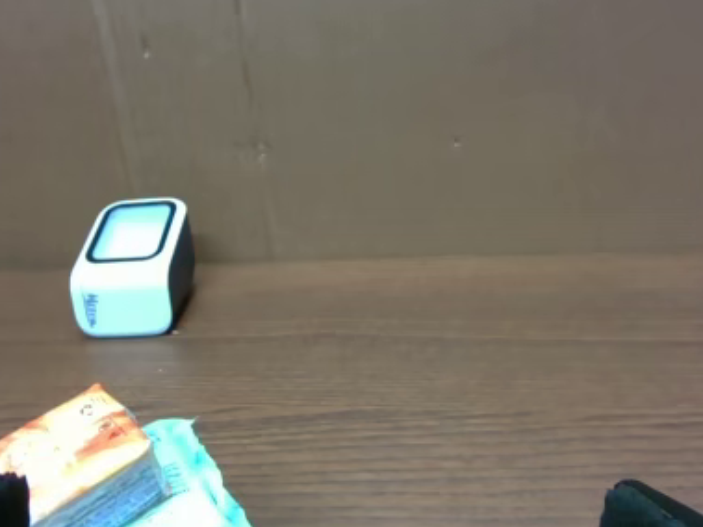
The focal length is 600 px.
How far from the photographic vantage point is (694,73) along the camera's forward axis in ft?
1.734

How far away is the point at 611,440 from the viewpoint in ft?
1.184

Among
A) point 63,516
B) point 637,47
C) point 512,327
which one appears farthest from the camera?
point 637,47

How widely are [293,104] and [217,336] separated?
0.235m

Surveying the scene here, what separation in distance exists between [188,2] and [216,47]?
4.5cm

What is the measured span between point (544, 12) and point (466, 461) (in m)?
0.381

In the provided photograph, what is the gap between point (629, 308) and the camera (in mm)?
498

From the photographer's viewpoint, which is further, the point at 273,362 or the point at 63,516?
the point at 273,362

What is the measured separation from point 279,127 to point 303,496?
1.220ft

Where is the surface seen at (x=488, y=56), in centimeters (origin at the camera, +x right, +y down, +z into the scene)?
(12.0, -18.1, 54.3)

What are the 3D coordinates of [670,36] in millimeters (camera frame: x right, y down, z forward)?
(264, -188, 520)

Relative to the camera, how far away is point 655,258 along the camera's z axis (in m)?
0.582

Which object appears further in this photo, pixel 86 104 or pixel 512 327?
pixel 86 104

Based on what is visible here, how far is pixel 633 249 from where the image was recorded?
0.596 metres

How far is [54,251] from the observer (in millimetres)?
685

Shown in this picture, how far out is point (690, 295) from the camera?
0.510m

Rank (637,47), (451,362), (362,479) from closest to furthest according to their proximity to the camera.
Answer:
(362,479) < (451,362) < (637,47)

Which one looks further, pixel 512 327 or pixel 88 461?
pixel 512 327

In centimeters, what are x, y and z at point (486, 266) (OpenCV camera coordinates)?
(13.0, 0.3, 59.3)

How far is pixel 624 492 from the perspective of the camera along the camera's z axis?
0.090 m

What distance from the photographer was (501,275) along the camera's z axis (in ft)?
1.882

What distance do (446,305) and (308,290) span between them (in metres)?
0.132

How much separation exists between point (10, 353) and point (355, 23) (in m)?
0.423
